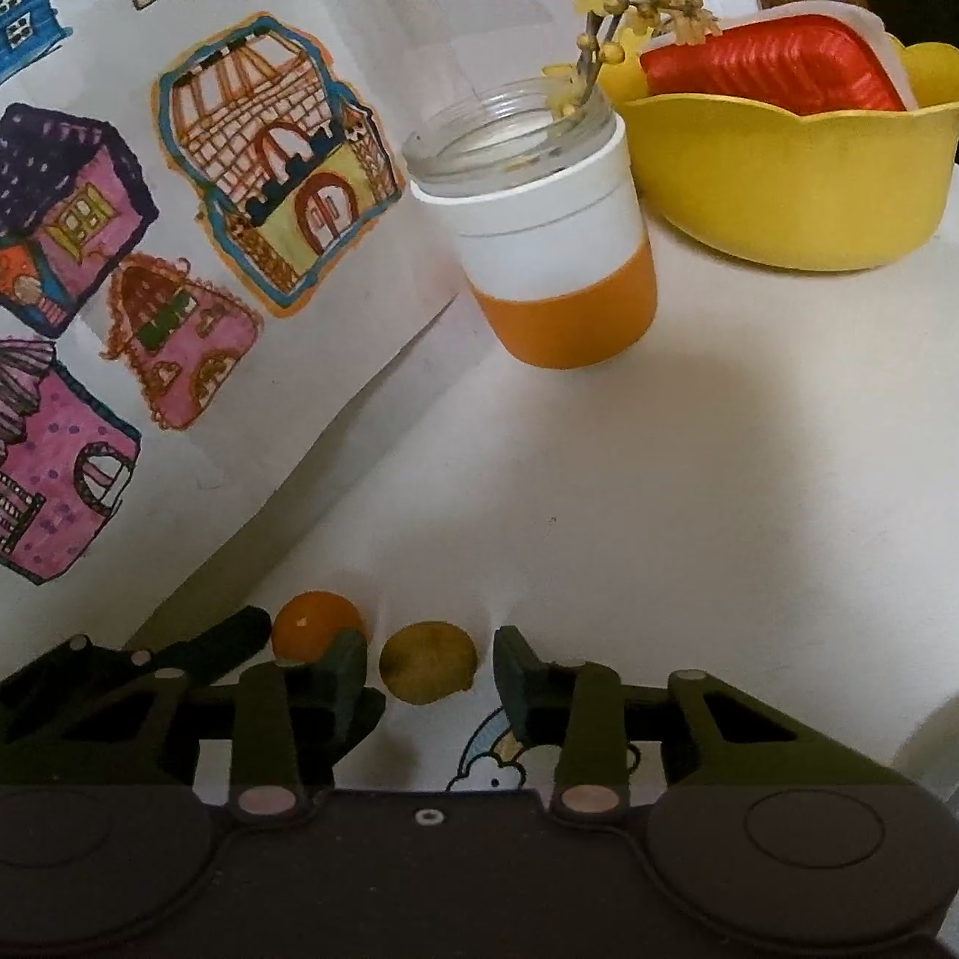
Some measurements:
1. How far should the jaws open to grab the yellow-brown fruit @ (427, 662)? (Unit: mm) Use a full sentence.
The true width of the yellow-brown fruit @ (427, 662) is 31 millimeters.
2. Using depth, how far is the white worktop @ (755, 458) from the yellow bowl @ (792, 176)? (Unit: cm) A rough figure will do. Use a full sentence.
The straight-line distance between the white worktop @ (755, 458) and the yellow bowl @ (792, 176) is 11 centimeters.
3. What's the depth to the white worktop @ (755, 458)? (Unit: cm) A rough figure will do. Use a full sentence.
From where the picture was taken, the white worktop @ (755, 458) is about 17 centimeters away.
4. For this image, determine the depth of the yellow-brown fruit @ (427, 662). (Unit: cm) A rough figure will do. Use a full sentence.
Measured from the camera, the yellow-brown fruit @ (427, 662) is 16 centimeters away.
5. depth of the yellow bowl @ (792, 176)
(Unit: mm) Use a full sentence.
Looking through the camera, the yellow bowl @ (792, 176) is about 137 millimeters away.
